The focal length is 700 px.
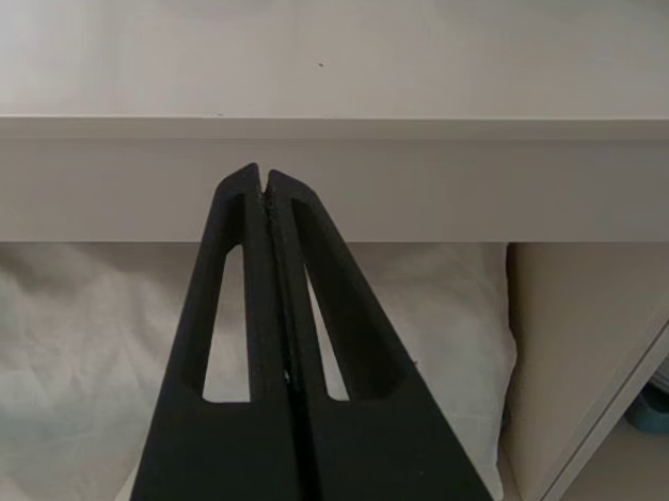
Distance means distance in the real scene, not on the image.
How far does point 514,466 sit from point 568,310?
0.688 ft

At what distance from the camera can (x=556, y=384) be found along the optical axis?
2.353 ft

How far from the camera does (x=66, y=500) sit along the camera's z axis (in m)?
0.702

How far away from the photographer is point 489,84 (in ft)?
1.416

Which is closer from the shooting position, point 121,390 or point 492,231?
point 492,231

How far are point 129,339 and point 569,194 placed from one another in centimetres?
41.2

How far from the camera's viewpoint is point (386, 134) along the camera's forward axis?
402 millimetres

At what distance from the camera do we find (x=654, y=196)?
1.550 ft

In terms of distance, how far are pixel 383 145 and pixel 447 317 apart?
350 mm

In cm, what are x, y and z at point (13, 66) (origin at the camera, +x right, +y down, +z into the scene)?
(-19.4, -11.2, 39.2)

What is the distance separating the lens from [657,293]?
565mm

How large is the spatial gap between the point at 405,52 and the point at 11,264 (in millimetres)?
450

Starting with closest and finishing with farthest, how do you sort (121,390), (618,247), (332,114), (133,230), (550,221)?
1. (332,114)
2. (133,230)
3. (550,221)
4. (618,247)
5. (121,390)

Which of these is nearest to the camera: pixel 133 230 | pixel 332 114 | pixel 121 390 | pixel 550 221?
pixel 332 114

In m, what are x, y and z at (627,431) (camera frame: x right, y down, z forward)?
(0.321, 0.202, 0.866)

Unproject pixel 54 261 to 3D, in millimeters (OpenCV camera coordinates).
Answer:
(-278, 11, 661)

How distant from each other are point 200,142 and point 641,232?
299mm

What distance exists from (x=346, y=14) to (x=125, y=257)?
1.046 ft

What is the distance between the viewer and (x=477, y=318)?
74.1cm

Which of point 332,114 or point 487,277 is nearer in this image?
point 332,114

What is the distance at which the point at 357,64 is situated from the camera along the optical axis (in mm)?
433

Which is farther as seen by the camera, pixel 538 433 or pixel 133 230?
pixel 538 433

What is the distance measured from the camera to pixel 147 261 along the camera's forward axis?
656 millimetres
